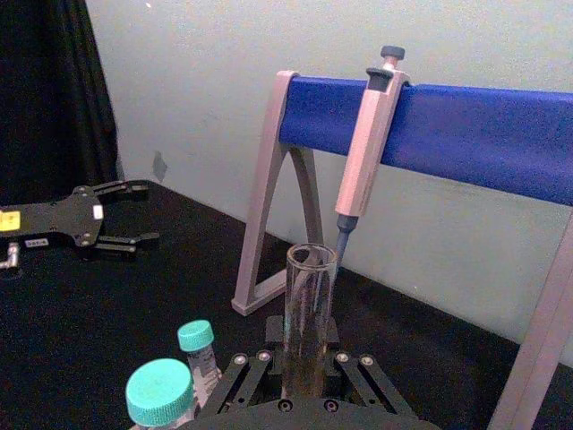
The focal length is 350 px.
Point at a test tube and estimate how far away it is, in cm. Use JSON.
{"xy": [159, 387], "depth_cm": 18.6}
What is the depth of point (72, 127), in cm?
88.7
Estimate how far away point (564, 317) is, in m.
0.222
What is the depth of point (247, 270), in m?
0.419
